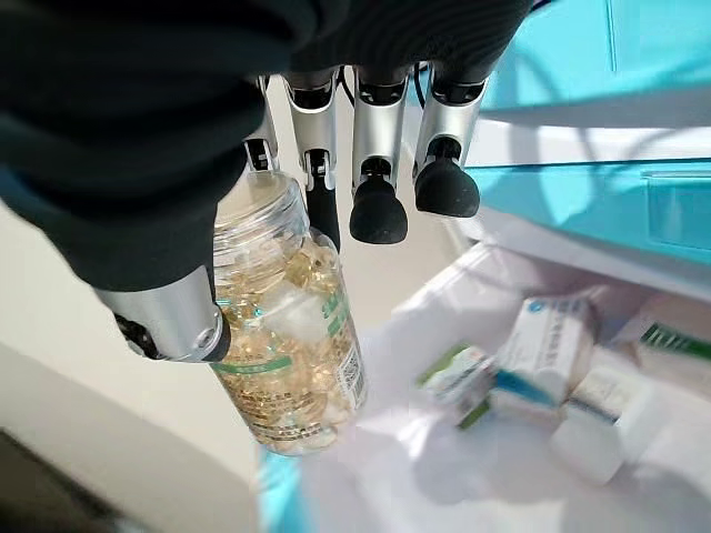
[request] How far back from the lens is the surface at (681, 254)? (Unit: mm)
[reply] 172 millimeters
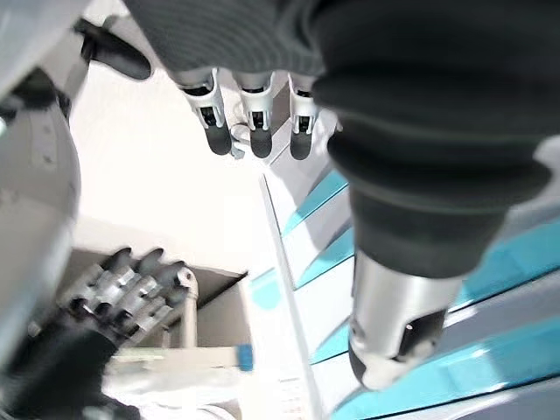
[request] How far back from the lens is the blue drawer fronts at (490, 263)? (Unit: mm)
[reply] 282 millimeters
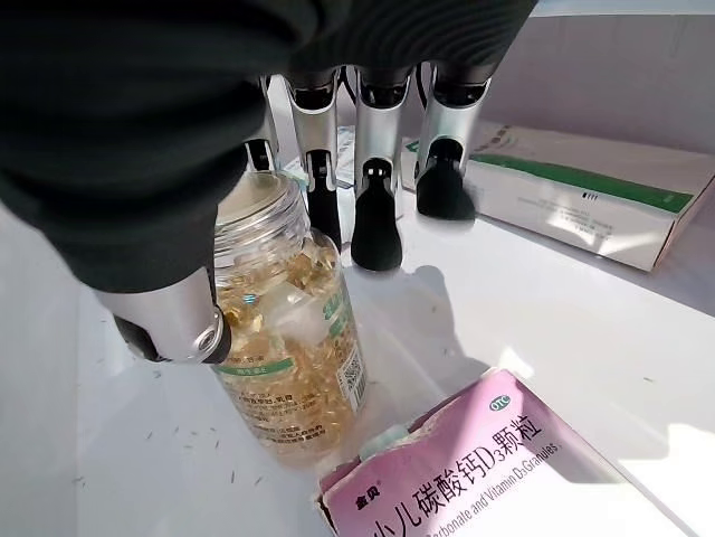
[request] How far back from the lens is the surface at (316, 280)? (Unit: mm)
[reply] 120 millimeters
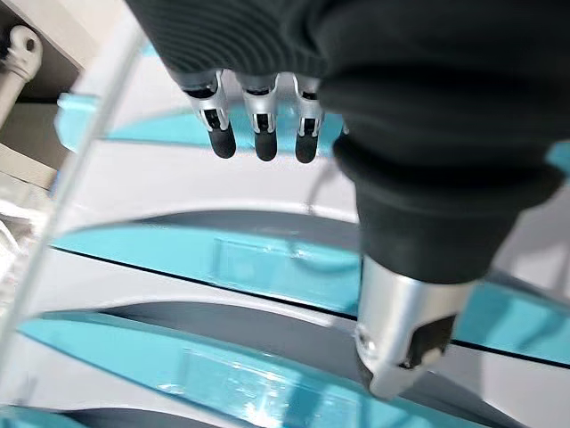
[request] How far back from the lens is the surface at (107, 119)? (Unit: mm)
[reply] 291 millimeters
